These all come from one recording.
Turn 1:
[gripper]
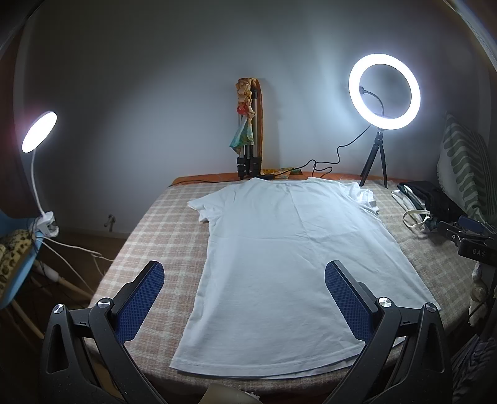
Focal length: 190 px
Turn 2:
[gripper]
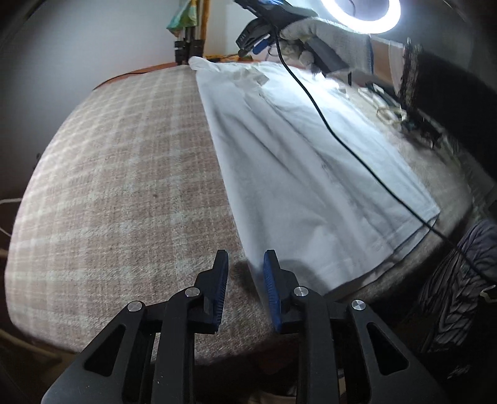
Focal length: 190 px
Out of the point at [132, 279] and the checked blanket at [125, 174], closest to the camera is the point at [132, 279].
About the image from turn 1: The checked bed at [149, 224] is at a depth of 44.7 cm.
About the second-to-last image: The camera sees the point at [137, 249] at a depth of 36.8 cm.
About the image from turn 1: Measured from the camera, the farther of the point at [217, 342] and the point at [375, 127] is the point at [375, 127].
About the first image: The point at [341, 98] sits 53.2 cm from the camera.
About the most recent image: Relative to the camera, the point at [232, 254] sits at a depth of 13.6 cm.
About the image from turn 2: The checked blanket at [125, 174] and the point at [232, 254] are 13.6 cm apart.
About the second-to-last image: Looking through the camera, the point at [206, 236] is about 40.1 cm away.
